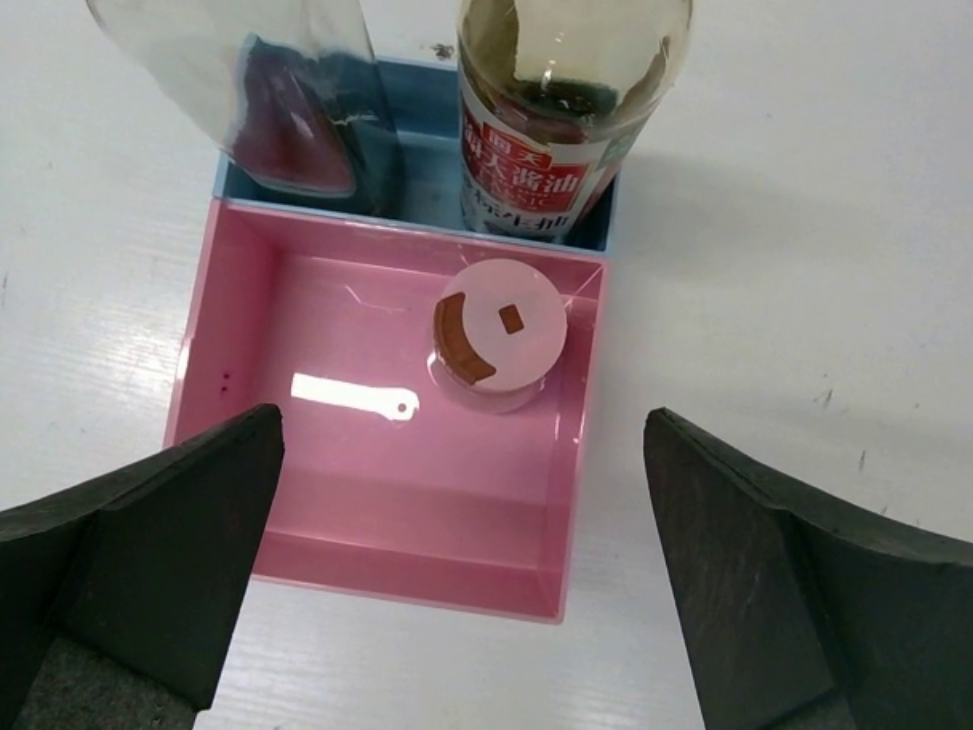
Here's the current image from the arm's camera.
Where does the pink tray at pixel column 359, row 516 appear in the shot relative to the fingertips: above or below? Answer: below
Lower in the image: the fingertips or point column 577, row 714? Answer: point column 577, row 714
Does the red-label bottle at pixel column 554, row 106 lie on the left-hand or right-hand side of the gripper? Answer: right
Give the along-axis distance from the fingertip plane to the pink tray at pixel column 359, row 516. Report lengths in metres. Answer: about 0.054 metres
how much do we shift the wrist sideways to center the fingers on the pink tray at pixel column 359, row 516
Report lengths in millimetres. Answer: left: 58 millimetres
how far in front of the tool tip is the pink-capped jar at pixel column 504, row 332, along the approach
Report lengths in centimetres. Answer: about 6.2 centimetres
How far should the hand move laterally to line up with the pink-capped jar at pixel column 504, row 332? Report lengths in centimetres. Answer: right: 1.2 centimetres
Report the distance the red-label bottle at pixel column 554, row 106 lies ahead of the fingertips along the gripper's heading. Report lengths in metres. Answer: about 0.076 metres
